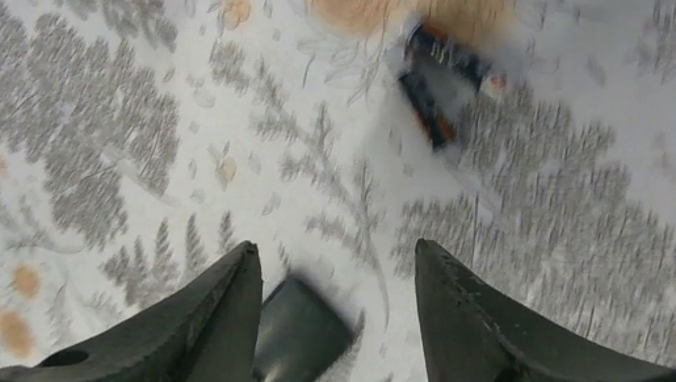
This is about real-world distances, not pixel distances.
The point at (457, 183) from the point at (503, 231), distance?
I'd say 2.3 cm.
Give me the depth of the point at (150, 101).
Close to 25.3 cm.
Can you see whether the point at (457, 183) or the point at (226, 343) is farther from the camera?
Farther: the point at (457, 183)
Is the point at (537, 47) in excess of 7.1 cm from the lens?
yes
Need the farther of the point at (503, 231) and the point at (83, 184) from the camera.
The point at (83, 184) is the more distant one.
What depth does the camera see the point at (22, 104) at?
It's about 29.2 cm away.
